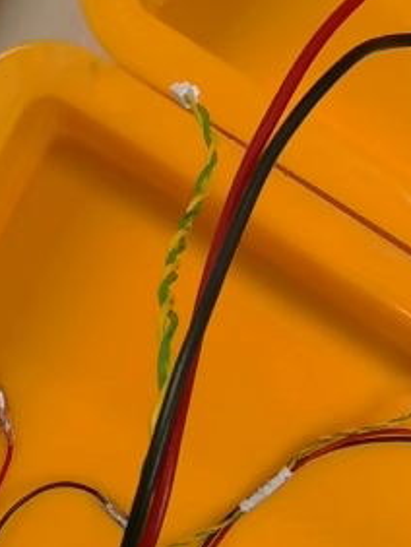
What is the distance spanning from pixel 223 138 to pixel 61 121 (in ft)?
0.175

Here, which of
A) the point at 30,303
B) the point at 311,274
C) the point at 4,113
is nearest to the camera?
the point at 4,113

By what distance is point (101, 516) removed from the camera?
11.40 inches

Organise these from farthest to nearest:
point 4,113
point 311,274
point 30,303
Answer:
point 30,303, point 311,274, point 4,113

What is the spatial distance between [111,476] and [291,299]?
9.6 centimetres

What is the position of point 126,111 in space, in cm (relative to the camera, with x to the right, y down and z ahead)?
(-2.2, -4.4, 21.5)

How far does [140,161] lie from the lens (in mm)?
235

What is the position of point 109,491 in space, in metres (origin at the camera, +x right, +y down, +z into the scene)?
(-0.037, 0.085, 0.289)

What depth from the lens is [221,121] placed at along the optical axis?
8.61 inches

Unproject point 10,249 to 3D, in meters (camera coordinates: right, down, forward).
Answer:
(-0.072, -0.009, 0.278)

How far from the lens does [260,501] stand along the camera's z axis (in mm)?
293

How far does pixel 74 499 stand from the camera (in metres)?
0.288

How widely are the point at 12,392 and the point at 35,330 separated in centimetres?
2.6

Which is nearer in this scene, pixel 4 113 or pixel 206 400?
pixel 4 113

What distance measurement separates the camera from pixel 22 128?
0.220 metres

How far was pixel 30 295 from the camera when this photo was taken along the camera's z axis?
28.0cm

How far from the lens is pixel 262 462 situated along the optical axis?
0.295 m

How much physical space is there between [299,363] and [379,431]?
41 mm

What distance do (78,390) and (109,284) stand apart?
0.042 meters

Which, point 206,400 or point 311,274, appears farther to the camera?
point 206,400

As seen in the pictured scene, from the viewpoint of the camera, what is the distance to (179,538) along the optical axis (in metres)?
0.294

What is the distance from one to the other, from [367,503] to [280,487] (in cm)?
3.5
